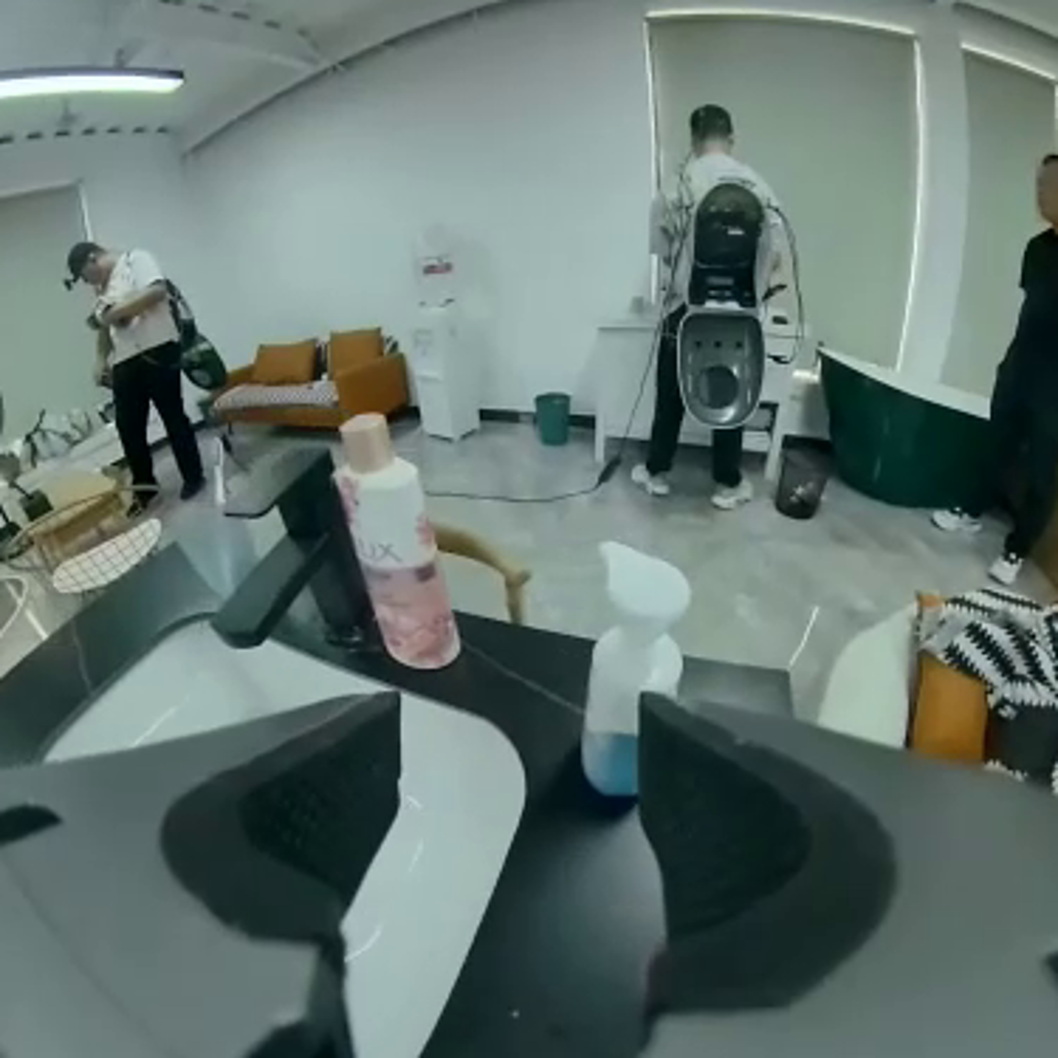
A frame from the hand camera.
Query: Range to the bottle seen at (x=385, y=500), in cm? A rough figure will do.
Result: Around 28cm
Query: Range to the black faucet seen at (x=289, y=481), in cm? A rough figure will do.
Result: Around 29cm
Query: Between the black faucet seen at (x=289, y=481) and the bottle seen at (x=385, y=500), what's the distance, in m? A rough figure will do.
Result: Around 0.08m
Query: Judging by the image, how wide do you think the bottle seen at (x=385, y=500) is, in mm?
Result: Around 57mm
